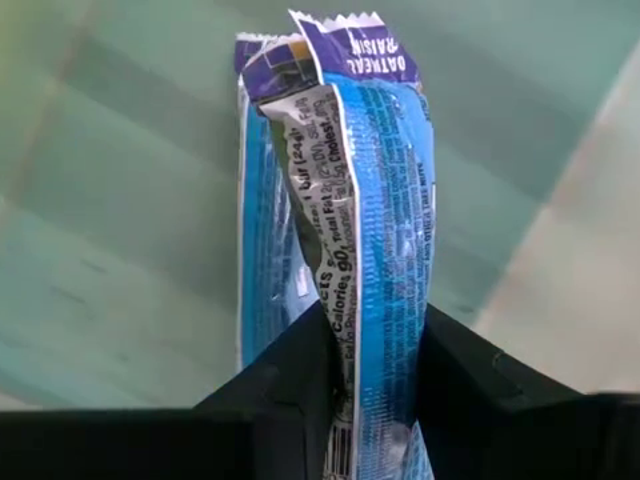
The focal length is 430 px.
The distance between the camera and the blue granola bar near 363,200 comes out to 76 millimeters.
In this image, the depth of the surface at 358,298 is roughly 77 millimeters.
As the crow flies, the surface at 492,319 to the surface at 580,187 is 56 millimeters.
From the lens, the surface at 300,387 is about 63 millimeters away.
The camera is separated from the surface at 580,187 by 150 millimeters.
The surface at 328,202 appears at a camera distance of 78 millimeters.
